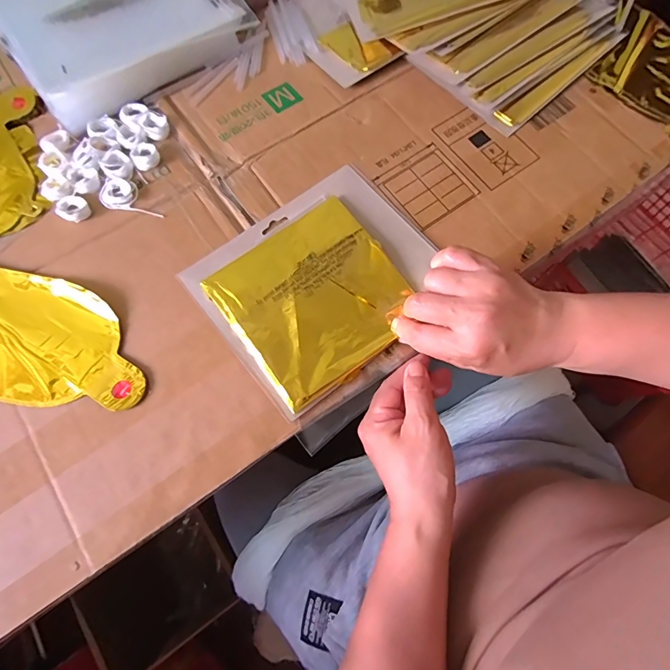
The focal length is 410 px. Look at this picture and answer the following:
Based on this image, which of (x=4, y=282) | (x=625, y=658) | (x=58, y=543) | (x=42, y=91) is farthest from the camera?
(x=42, y=91)

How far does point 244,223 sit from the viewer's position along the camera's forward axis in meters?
0.385

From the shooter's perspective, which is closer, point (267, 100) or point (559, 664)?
point (559, 664)

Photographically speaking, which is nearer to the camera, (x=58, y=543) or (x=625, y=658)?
(x=625, y=658)

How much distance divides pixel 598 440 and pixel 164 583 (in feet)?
2.714

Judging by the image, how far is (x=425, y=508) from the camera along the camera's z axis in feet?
0.923

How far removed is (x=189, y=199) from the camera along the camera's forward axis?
1.288 ft

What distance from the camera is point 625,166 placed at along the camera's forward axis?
405 mm

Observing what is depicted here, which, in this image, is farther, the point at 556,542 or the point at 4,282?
the point at 4,282

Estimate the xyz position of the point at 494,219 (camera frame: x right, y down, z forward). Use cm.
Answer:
(15.0, -10.9, 38.6)

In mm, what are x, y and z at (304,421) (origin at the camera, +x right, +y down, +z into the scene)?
(-24, 69, 327)

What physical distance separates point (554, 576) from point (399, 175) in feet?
1.142

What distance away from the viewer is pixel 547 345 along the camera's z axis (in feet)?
0.924

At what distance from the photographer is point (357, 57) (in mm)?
440

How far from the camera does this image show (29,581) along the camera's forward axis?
29.4 centimetres

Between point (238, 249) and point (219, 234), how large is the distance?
2.7 centimetres

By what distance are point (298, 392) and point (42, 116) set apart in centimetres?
40.8

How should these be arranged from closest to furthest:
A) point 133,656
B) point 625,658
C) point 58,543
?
point 625,658
point 58,543
point 133,656

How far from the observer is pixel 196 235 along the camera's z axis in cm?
37.9

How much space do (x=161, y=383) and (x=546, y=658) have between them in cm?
30.1

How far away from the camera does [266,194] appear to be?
393 mm

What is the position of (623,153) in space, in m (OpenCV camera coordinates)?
(0.288, -0.181, 0.411)

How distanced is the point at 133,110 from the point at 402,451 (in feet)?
1.413
